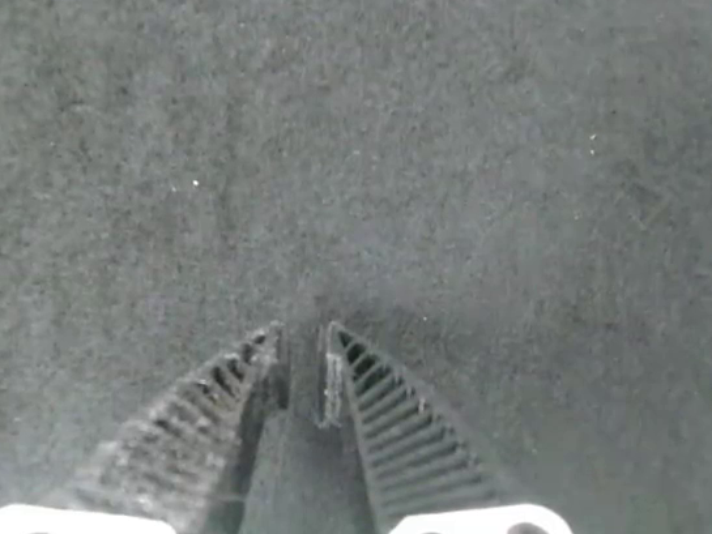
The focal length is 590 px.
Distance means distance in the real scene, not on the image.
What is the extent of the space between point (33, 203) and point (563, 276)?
122 millimetres

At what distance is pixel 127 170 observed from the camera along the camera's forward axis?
0.436 ft

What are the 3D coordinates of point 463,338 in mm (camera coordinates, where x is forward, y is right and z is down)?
(137, 24, 16)

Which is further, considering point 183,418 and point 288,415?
point 288,415

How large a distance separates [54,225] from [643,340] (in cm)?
13.6

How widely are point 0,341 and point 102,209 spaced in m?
0.037

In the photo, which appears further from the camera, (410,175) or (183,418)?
(410,175)

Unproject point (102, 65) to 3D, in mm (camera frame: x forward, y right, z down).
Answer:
(134, -59, -46)

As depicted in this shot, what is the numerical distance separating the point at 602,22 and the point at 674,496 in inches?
4.34

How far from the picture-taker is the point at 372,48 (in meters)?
0.139

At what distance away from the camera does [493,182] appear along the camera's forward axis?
0.139m

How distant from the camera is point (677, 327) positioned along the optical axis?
140 millimetres

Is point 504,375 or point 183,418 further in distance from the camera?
point 504,375

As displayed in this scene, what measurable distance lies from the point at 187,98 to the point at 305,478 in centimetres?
9.0

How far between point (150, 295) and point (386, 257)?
0.054 m

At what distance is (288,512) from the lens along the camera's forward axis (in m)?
0.131

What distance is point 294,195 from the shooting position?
0.135 metres

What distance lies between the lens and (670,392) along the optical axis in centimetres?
13.9

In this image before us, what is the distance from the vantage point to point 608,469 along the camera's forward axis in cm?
13.6

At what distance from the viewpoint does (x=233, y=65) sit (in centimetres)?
13.6

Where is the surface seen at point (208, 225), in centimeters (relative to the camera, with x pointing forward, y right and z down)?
(13.4, -3.4, -1.0)
